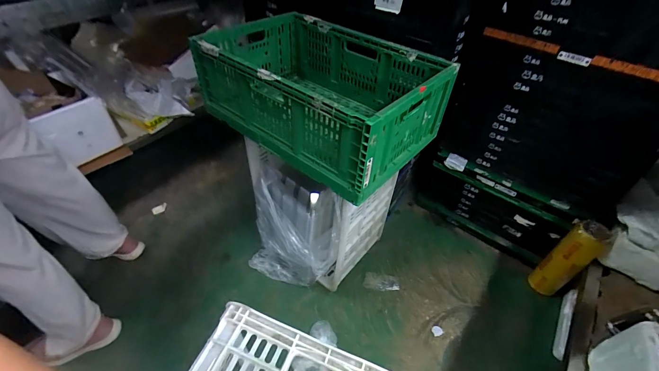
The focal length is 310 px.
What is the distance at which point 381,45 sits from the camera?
837 mm

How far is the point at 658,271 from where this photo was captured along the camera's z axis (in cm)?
95.2

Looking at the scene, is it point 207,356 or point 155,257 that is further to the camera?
point 155,257

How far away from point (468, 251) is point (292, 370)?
1.10m

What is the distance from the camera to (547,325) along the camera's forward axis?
3.651 ft

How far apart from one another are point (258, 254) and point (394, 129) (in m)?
0.83

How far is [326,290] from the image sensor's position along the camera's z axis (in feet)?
3.97

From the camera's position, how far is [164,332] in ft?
3.41

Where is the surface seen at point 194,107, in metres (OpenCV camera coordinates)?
(-0.761, -0.441, 1.743)

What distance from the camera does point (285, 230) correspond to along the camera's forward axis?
103.3 centimetres

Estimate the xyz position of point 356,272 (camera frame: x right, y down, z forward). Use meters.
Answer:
(0.108, 0.354, 1.255)

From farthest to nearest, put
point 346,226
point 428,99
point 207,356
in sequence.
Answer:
point 346,226 > point 428,99 > point 207,356

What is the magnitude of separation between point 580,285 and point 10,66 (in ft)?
8.13

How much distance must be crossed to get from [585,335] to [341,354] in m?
0.88

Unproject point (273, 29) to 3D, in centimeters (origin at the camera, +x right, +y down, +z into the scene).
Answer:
(-18.6, -52.2, 103.3)

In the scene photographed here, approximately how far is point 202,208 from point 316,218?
73.4 centimetres

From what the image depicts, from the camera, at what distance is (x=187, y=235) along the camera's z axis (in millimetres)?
1389

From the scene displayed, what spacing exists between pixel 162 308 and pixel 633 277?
5.259ft

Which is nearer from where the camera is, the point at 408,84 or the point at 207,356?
the point at 207,356

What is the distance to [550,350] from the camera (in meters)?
1.07

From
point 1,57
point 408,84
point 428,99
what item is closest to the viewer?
point 428,99

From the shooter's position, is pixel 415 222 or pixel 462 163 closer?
pixel 462 163

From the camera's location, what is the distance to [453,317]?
1142mm
